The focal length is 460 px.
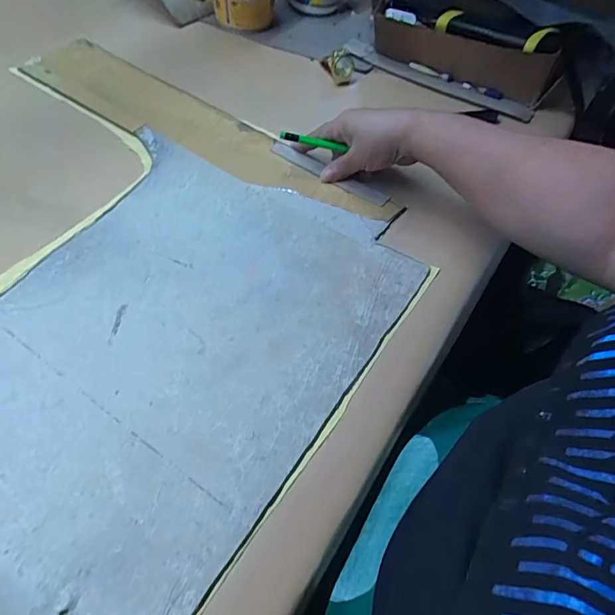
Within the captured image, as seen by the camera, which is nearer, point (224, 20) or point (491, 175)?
point (491, 175)

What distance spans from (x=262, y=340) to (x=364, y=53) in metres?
0.44

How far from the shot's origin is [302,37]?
2.101 feet

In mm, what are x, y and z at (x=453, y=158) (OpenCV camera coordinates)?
(120, -122, 375)

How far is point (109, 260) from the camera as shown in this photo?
387 mm

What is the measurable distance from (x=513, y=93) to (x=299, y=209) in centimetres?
34.2

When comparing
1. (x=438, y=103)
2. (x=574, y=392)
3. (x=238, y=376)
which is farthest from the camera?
(x=438, y=103)

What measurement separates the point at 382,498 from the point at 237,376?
5.14 inches

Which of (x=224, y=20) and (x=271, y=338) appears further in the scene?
(x=224, y=20)

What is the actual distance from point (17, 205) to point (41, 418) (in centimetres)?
21.6

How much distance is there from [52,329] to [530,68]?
570 mm

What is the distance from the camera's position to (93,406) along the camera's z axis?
1.046 feet

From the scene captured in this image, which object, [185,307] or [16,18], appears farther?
[16,18]

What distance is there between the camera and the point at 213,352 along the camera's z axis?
34.8cm

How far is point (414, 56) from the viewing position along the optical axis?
57.0 cm

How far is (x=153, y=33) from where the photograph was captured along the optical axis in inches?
25.74

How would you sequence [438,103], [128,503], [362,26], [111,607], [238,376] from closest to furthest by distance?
[111,607], [128,503], [238,376], [438,103], [362,26]

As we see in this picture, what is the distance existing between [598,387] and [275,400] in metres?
0.20

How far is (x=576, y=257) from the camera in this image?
1.126 ft

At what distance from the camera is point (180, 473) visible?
0.30m

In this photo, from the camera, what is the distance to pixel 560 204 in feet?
1.11

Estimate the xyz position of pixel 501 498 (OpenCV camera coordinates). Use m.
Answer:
(0.078, 0.077, 0.186)

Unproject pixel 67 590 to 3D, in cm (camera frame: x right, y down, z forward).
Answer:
(-13.6, 16.0, 25.9)
